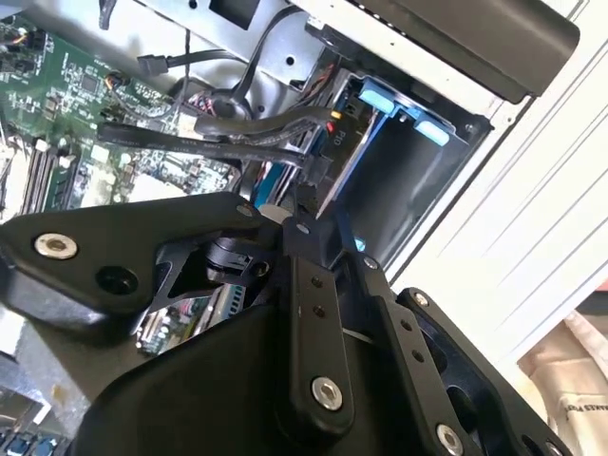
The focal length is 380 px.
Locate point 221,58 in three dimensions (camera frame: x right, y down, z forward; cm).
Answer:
(-6.1, -12.7, 28.0)

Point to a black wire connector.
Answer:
(318, 166)

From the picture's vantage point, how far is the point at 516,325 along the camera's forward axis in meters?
0.427

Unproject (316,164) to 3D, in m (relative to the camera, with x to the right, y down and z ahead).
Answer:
(0.007, -0.031, 0.184)

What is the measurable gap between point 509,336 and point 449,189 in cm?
34.1

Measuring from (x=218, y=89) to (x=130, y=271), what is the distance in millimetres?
258

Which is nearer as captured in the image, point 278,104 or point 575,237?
point 278,104

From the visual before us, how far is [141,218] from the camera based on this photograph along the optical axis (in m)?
0.085

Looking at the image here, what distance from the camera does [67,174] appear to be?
1.056 feet

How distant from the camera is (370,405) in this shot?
2.85 inches

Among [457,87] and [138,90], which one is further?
[138,90]

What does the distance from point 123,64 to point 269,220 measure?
267 millimetres

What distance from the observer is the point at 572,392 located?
526mm

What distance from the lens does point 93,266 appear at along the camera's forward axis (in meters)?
0.068

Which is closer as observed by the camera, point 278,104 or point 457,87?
point 457,87

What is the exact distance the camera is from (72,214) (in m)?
0.076

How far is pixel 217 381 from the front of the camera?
2.54 inches
